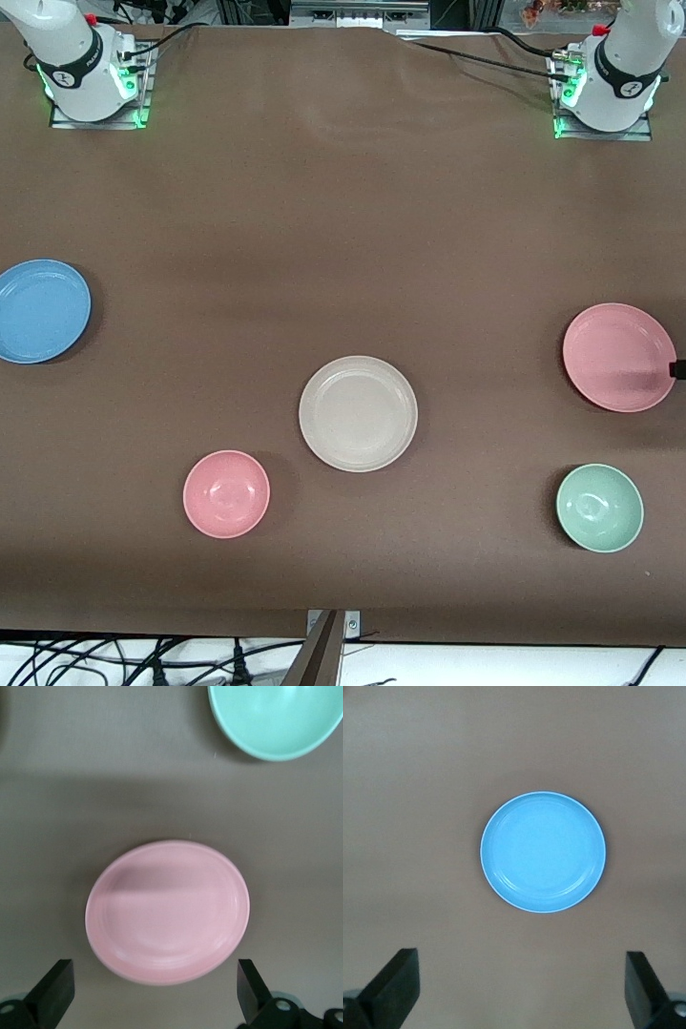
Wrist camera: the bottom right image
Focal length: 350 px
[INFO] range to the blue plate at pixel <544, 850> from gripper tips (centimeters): 41.2
